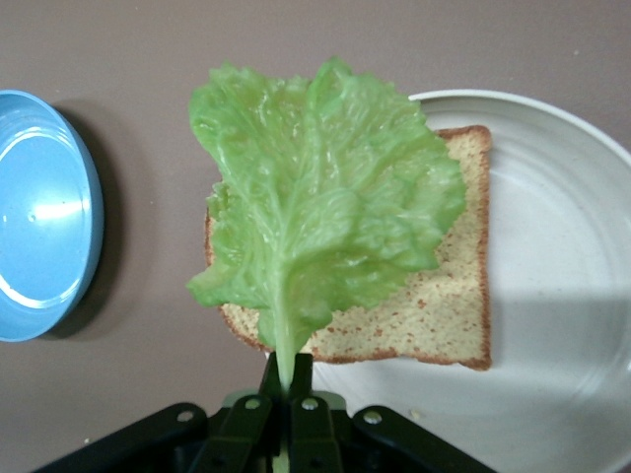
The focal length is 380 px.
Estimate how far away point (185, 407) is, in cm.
11.5
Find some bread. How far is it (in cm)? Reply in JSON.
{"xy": [444, 305], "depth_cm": 18.2}
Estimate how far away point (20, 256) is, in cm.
32.7
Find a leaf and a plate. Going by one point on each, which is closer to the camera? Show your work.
Leaf: at (315, 197), depth ≈ 13.8 cm
Plate: at (562, 246), depth ≈ 18.1 cm
Comparison: 13.8 < 18.1
Closer: leaf
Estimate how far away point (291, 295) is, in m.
0.14
